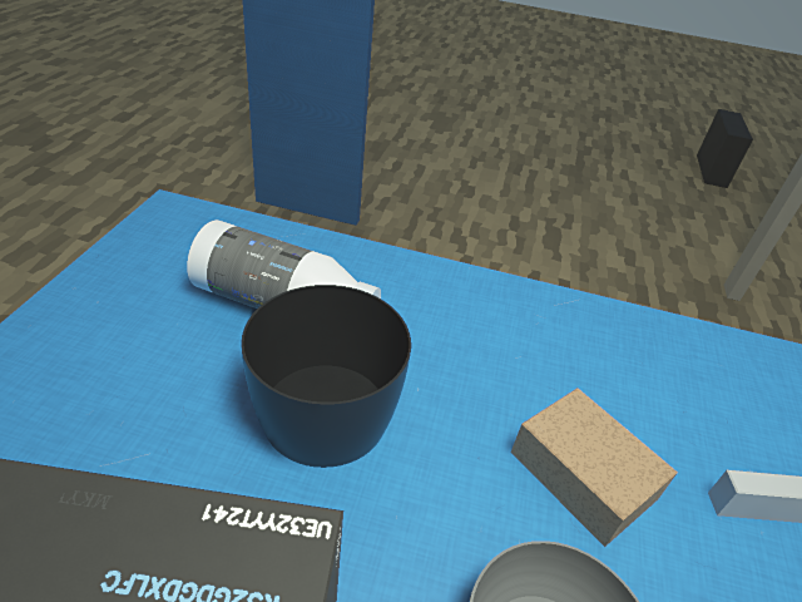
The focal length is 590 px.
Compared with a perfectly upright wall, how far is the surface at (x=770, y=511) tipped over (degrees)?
0

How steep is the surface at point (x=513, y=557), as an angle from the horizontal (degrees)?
82

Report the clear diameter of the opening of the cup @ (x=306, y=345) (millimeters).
84

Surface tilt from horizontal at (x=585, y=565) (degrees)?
83

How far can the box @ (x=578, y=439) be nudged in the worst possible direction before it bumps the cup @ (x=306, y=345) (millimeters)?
67

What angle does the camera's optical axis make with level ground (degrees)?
41

